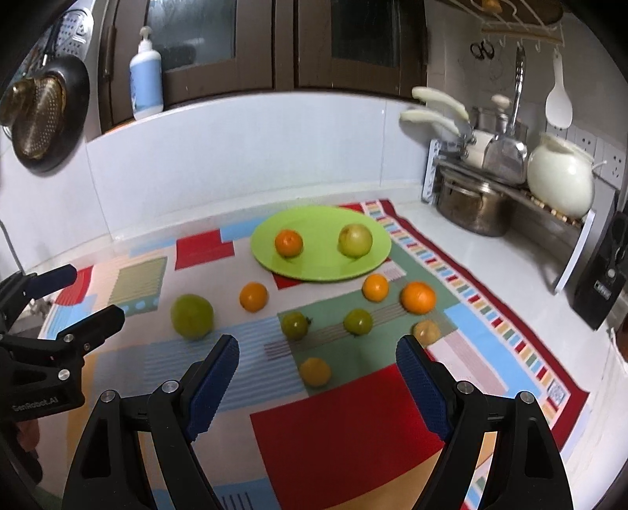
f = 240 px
From where this photo was taken, how far away is the patchwork mat seen at (345, 423)? Roughly is fine. Tell me briefly.
Estimated at 17 centimeters.
Would you say point (355, 424) sits under 8 centimeters away from the camera? True or false?
false
Please determine how far apart point (483, 179) and the patchwork mat seen at (345, 423) are. Roughly is fine. Tell me briefly.
That's roughly 47 centimeters.
Does point (483, 179) lie beyond 20 centimeters of the camera? True or false?
true
